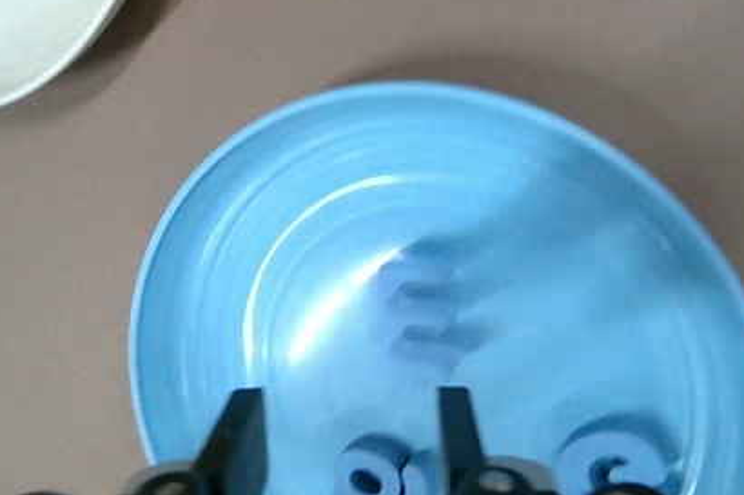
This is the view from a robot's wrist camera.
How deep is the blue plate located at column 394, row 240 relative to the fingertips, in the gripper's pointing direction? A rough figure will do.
2in.
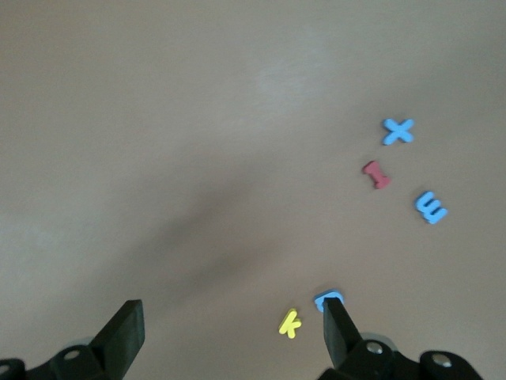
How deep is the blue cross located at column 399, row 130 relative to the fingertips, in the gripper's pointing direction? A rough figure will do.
7in.
